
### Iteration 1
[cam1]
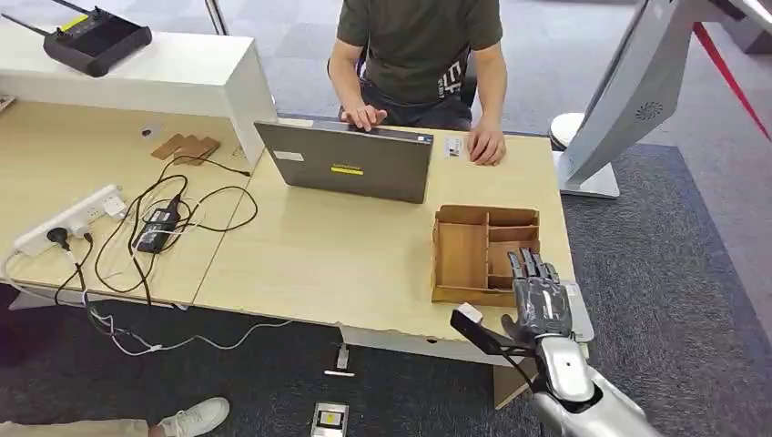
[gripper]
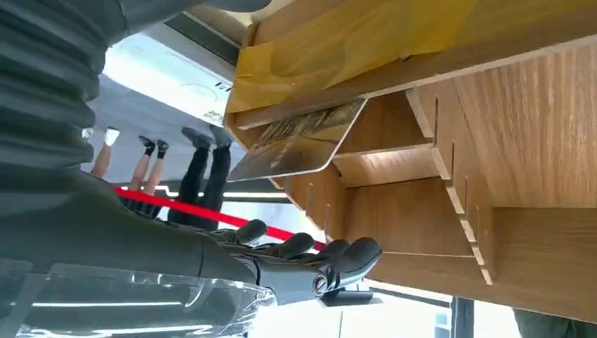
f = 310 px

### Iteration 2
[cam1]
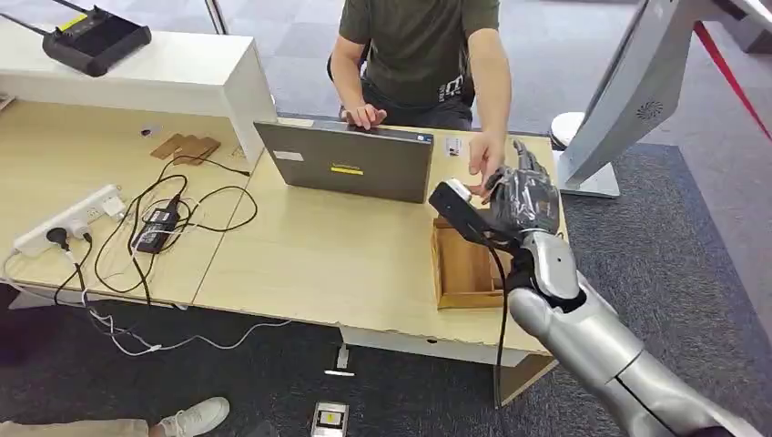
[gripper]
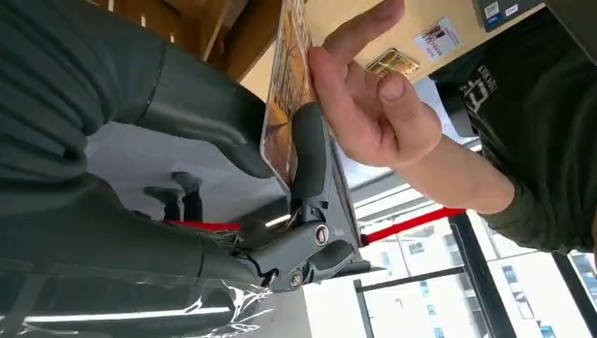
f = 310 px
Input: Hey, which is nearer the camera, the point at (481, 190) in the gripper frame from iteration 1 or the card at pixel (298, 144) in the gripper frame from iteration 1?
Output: The card at pixel (298, 144) in the gripper frame from iteration 1
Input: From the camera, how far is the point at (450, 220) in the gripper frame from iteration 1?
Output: 7.4 inches
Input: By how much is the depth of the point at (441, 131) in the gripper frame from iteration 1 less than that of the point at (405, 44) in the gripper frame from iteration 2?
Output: 14.0 inches
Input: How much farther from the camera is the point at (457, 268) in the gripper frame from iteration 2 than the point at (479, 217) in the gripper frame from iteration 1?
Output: 115.2 inches
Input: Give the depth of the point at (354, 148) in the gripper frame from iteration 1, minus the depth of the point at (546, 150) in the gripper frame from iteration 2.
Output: -16.5 inches
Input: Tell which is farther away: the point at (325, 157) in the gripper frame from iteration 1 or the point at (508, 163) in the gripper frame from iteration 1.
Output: The point at (508, 163) in the gripper frame from iteration 1
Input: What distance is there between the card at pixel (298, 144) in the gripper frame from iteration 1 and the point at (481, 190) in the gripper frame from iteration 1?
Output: 4.7 inches
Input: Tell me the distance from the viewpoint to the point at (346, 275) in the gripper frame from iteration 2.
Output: 45.9 inches
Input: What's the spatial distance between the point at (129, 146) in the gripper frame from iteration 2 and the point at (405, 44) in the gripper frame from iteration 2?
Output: 74.0 inches
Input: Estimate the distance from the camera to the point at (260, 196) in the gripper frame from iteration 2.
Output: 127.1 inches
